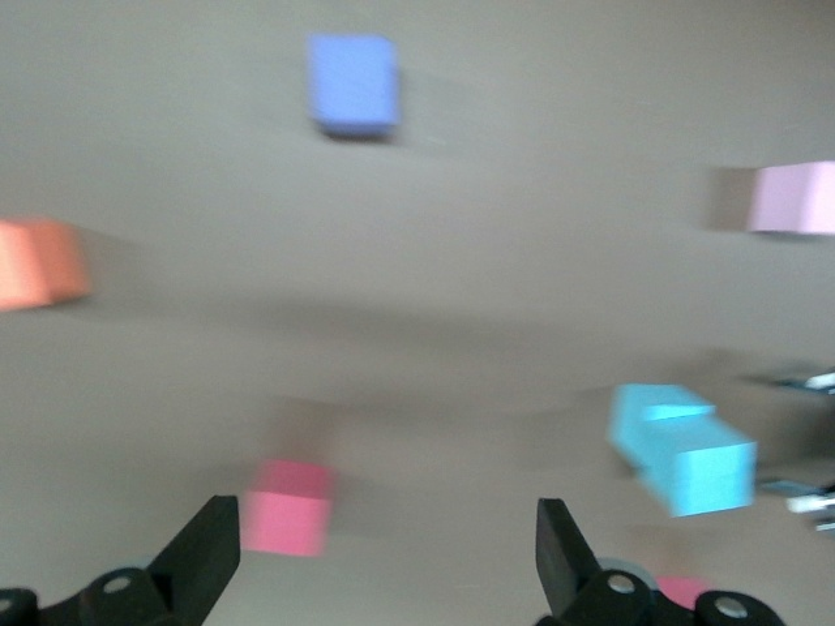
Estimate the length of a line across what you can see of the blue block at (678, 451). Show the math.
True size: about 8.8 cm
Endpoints: (649, 487), (710, 415)
Size in pixels = sqrt((710 - 649)^2 + (487 - 415)^2) = 94 px
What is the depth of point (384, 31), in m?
0.421
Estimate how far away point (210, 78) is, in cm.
41.6
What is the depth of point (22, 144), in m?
0.412
